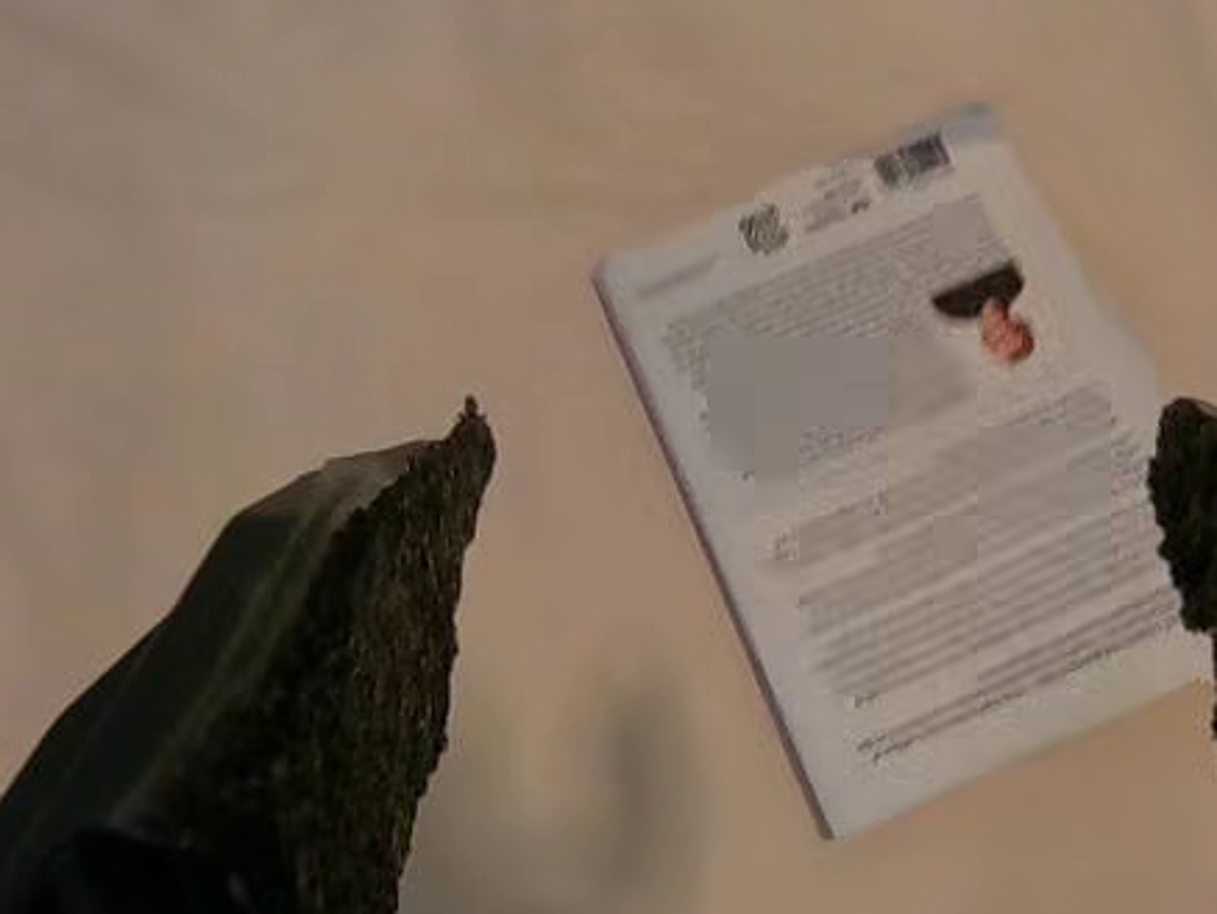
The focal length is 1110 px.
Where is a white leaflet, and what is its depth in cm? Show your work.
Position in the image: (912, 452)
Edge pixels: (808, 172), (1048, 745)
Span in the image = √((1048 - 808)² + (745 - 172)²) = 621 px
True span ≈ 19.6 cm
Distance = focal length × true span / span in the image = 1110 × 19.6 / 621 = 35.0 cm
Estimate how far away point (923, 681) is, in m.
0.31
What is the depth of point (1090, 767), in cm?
30.4
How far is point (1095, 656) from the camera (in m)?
0.31
